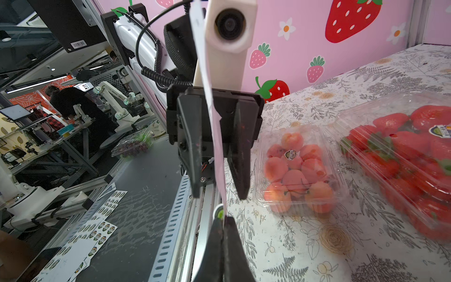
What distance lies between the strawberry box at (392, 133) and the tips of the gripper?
roughly 12.0 in
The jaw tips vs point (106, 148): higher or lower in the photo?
lower
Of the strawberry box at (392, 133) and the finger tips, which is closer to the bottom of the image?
the finger tips
